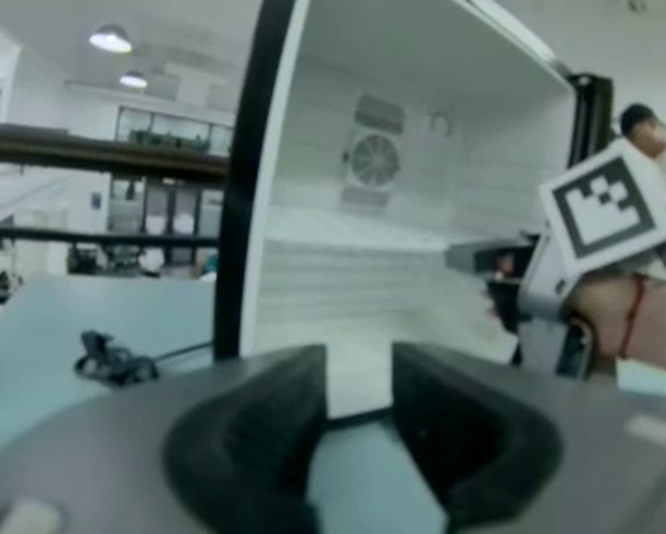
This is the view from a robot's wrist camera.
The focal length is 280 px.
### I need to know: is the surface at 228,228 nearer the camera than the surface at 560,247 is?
no

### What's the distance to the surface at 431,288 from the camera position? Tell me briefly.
The camera is 20.5 inches from the surface at 431,288.

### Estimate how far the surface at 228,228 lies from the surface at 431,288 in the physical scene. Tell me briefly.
It's about 17.0 inches.

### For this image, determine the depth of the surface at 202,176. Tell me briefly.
Around 24.6 inches.

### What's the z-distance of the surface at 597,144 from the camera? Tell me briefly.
Its depth is about 9.9 inches.

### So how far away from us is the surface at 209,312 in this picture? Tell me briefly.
Roughly 19.4 inches from the viewpoint.

